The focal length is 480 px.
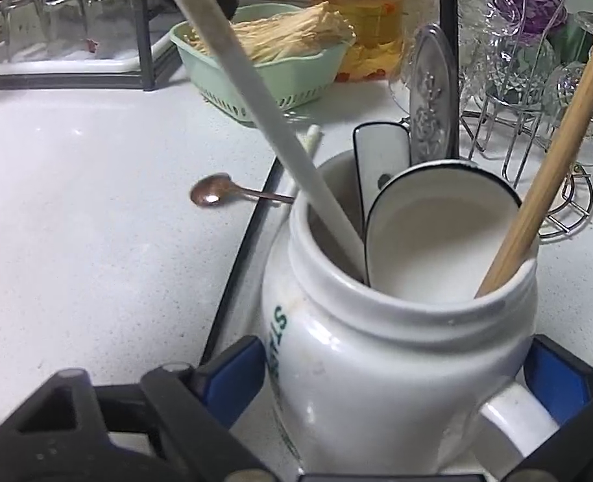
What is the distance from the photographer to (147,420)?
8.2 cm

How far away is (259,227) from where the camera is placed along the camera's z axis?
0.30m

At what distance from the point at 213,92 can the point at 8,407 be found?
11.28 inches

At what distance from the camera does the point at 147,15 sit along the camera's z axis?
1.301 feet

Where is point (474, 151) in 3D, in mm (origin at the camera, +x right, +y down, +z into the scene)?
(143, -73, 366)

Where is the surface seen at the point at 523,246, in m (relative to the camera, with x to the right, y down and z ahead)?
(0.050, 0.001, 0.098)

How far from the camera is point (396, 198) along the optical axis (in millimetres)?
117

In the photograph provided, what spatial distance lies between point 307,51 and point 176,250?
0.595ft

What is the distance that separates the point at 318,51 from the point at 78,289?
245mm

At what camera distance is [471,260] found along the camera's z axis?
115mm

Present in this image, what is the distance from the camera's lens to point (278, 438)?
189mm

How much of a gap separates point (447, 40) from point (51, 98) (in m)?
0.46

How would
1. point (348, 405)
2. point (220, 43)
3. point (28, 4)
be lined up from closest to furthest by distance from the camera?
point (220, 43) < point (348, 405) < point (28, 4)

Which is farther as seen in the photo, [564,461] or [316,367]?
[316,367]

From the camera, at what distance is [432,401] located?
0.336 feet

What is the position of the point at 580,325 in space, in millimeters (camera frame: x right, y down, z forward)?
(164, 51, 243)

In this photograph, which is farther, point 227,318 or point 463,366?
point 227,318

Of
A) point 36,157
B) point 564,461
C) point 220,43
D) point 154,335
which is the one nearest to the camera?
point 564,461

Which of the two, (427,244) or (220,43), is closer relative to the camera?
(220,43)

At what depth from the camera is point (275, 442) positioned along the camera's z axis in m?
0.19

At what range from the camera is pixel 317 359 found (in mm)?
109

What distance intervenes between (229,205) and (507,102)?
0.729 feet

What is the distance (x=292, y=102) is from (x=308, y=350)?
1.026ft
